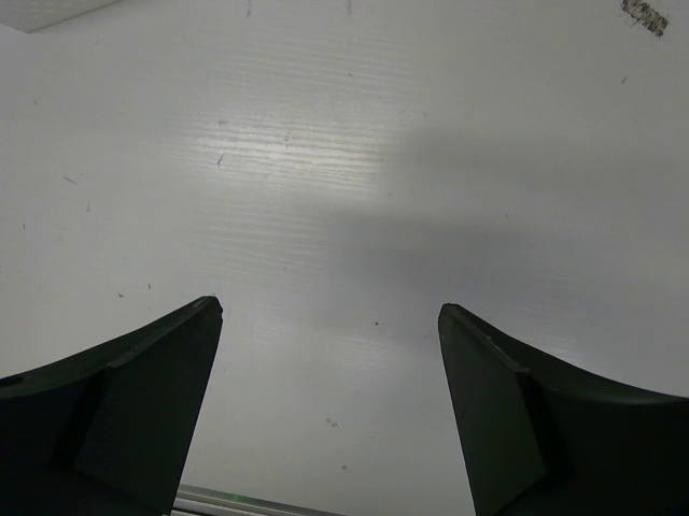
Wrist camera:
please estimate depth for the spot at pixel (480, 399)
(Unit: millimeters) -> 102 millimetres.
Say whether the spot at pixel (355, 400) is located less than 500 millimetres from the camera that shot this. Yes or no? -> Yes.
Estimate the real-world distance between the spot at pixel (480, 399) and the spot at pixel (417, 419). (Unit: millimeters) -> 230 millimetres.
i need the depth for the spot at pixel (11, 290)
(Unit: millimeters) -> 332 millimetres.
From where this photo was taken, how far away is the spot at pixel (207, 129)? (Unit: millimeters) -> 288 millimetres.
